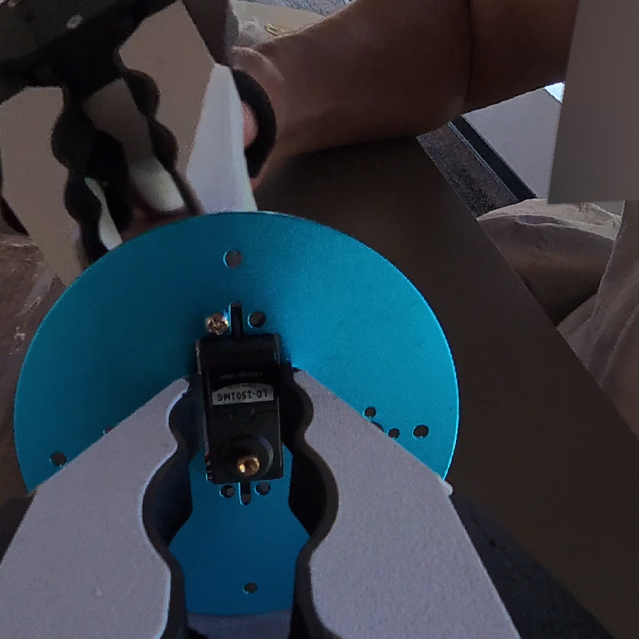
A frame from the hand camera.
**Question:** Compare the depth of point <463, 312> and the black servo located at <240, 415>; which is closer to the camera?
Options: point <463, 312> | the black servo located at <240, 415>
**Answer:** the black servo located at <240, 415>

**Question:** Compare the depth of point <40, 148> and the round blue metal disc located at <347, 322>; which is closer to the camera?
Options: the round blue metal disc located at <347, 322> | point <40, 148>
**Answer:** the round blue metal disc located at <347, 322>

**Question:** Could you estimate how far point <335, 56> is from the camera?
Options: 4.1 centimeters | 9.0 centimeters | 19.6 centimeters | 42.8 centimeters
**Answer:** 42.8 centimeters

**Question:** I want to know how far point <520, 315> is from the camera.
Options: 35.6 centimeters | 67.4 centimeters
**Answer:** 35.6 centimeters

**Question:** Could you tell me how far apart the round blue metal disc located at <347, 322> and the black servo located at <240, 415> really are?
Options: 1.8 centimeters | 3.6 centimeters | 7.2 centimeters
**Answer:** 3.6 centimeters

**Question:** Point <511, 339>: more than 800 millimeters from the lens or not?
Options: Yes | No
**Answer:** No

